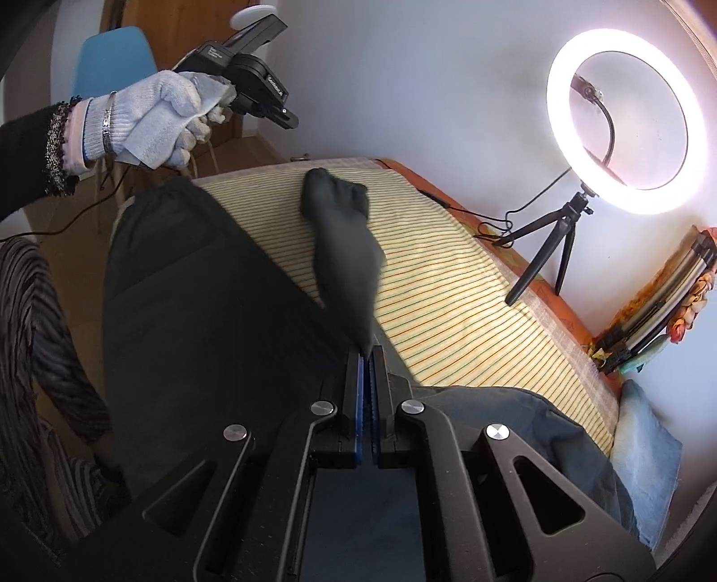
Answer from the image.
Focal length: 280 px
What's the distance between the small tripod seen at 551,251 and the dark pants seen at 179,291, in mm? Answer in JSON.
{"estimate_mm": 479}

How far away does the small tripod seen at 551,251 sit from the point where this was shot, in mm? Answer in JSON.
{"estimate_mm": 329}

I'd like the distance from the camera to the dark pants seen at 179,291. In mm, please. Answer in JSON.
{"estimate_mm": 240}

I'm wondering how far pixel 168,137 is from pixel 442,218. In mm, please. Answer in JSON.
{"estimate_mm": 439}

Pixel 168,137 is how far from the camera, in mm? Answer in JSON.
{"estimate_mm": 178}

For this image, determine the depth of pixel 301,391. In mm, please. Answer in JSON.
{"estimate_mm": 209}

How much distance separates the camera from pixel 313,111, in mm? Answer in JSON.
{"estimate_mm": 931}

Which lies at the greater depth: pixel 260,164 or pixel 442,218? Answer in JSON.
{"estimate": "pixel 260,164"}

